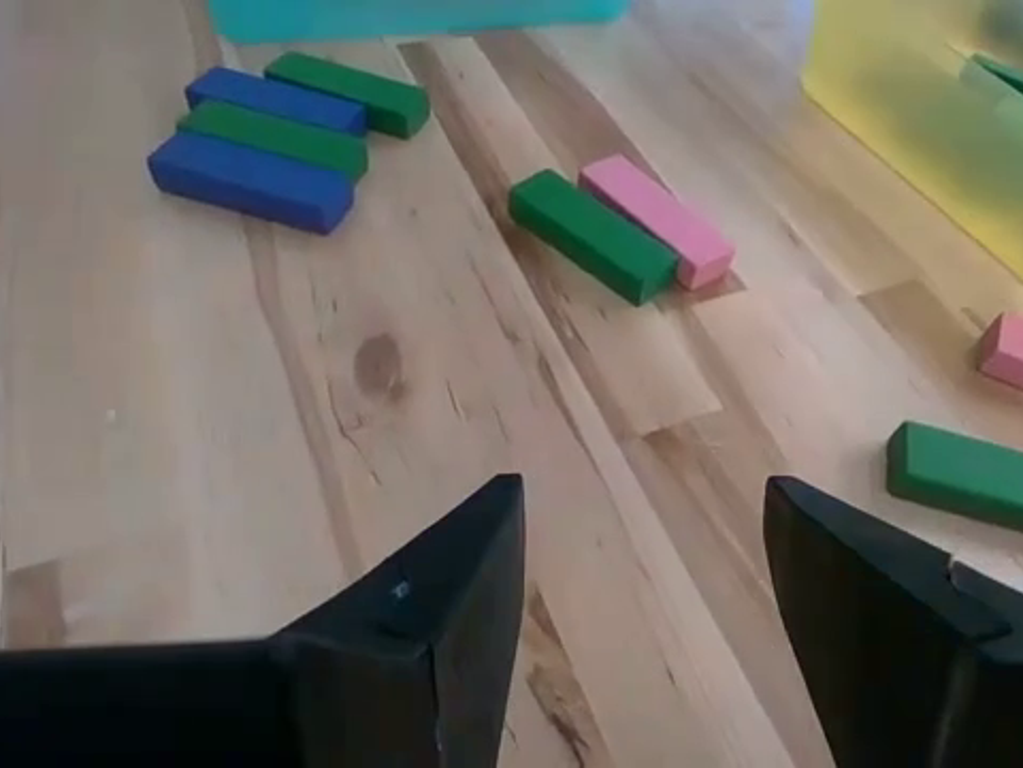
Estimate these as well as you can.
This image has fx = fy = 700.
[request] For a two-finger grasp, how wide is the blue block @ x=207, y=169?
a: 2.8 cm b: 4.5 cm c: 7.1 cm d: 11.3 cm
[reply] a
[request] Which of the two, the pink block @ x=614, y=180 or the green block @ x=964, y=476, is further from the camera?
a: the green block b: the pink block
[reply] b
[request] What's the end-to-end length of the blue block @ x=207, y=169?
a: 20.6 cm b: 12.9 cm c: 8.0 cm
[reply] c
